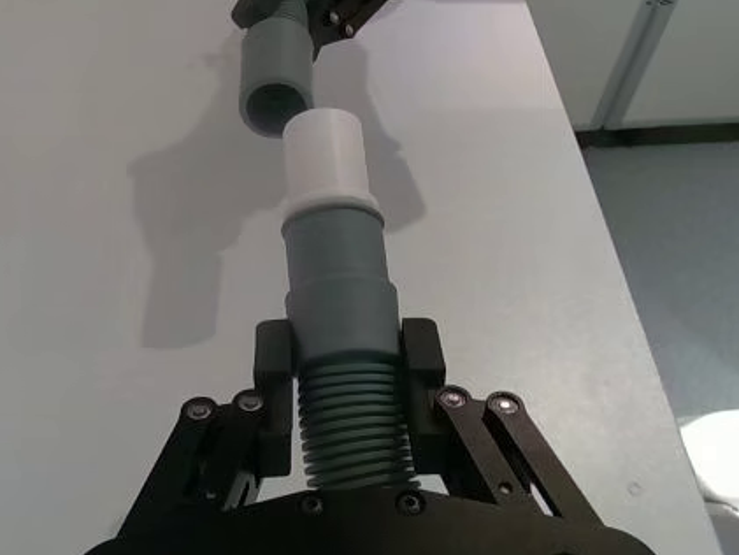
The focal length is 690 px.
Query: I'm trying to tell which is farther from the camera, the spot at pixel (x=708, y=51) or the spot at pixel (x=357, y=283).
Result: The spot at pixel (x=708, y=51) is farther.
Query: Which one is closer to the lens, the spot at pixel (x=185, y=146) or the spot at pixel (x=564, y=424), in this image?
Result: The spot at pixel (x=564, y=424) is closest.
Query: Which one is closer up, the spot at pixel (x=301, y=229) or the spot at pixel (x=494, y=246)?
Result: The closer one is the spot at pixel (x=301, y=229).
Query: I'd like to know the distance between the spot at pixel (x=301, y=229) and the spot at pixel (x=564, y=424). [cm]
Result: Best guess: 14.7 centimetres.
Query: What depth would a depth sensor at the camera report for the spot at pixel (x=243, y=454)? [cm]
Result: Roughly 14.4 centimetres.
